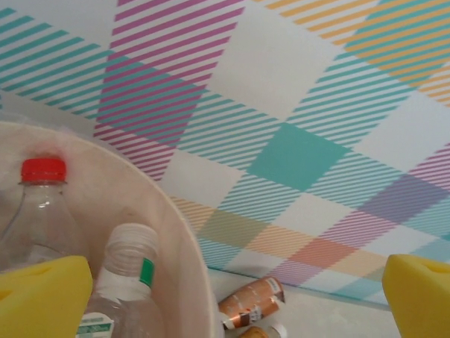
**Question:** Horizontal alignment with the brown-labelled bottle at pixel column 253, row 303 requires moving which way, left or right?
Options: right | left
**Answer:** right

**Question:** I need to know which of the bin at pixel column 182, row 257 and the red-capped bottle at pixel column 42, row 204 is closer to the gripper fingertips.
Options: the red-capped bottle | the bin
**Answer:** the bin

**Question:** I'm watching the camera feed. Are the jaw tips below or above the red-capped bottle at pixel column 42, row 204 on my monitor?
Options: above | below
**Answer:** below

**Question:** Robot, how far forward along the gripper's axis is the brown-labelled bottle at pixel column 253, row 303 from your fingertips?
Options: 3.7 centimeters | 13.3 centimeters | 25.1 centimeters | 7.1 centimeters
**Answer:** 25.1 centimeters

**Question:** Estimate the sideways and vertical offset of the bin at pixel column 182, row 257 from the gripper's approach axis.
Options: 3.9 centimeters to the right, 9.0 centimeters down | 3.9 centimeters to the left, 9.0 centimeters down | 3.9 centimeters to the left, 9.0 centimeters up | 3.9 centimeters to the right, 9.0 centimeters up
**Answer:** 3.9 centimeters to the left, 9.0 centimeters down

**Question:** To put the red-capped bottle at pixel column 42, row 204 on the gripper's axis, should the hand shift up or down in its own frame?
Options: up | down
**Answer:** down

